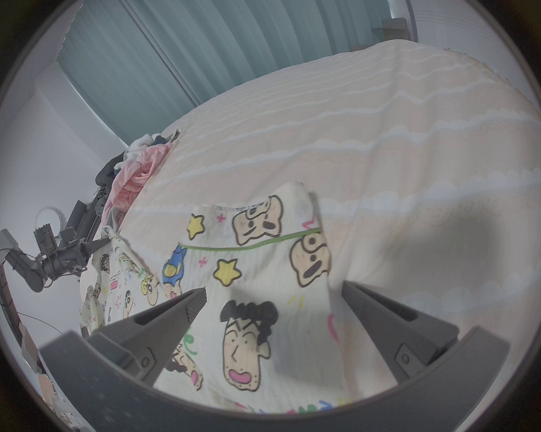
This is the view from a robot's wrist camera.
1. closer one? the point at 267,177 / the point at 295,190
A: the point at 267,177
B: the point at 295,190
B: the point at 295,190
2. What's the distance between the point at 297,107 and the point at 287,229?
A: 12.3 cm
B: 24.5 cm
B: 24.5 cm
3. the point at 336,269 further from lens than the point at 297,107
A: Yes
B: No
B: No
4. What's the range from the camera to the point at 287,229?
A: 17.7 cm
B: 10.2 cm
B: 10.2 cm
